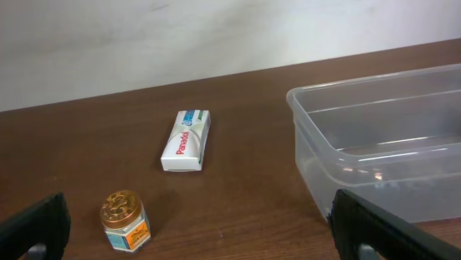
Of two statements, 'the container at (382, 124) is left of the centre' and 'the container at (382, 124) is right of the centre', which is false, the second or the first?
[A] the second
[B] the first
[B] the first
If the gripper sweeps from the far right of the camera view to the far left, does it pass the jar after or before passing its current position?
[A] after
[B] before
[A] after
